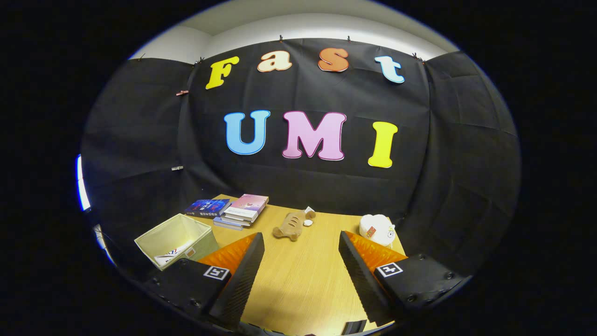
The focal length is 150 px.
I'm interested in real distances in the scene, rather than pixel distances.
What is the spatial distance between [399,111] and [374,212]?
78.3cm

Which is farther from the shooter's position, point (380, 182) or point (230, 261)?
point (380, 182)

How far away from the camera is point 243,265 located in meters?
0.082

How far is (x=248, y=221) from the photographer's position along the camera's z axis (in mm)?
660

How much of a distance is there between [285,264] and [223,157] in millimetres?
952

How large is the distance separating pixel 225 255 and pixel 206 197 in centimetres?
136.3

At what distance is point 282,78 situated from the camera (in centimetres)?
81.0

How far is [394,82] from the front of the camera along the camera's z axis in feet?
2.268

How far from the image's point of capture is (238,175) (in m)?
1.057

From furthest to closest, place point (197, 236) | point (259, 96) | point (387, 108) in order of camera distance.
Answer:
point (259, 96) > point (387, 108) > point (197, 236)

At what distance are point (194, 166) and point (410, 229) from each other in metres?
1.868

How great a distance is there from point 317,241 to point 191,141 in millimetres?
1327

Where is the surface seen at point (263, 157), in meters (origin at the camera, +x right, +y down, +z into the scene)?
(-0.258, -0.124, 0.970)

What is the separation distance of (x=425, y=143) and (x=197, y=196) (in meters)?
1.851

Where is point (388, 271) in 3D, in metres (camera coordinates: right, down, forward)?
(0.049, 0.065, 0.060)

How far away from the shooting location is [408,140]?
790 mm

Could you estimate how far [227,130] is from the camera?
97.6cm

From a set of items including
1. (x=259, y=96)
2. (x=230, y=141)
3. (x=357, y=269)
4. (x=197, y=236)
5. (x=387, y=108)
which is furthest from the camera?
(x=230, y=141)

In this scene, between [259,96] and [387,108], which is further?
[259,96]

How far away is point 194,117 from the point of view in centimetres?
101.2

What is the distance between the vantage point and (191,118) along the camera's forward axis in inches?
40.04

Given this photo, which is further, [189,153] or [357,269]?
[189,153]

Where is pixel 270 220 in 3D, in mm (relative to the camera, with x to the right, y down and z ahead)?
(-176, 285, 782)
